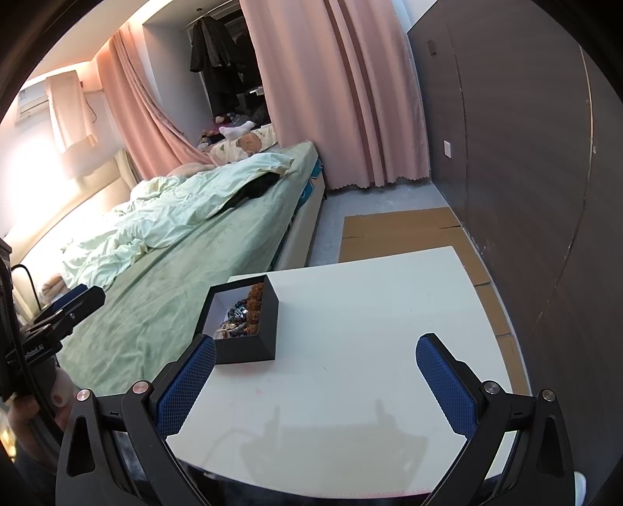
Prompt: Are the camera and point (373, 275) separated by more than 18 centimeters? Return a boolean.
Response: true

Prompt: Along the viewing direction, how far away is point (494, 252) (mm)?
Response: 766 millimeters

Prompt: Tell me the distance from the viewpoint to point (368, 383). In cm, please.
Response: 25.0 centimeters

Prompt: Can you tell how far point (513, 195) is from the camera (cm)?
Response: 55.4 centimeters

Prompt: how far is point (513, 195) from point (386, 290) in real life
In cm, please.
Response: 63.2 centimeters

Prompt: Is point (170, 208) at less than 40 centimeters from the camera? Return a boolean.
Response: false

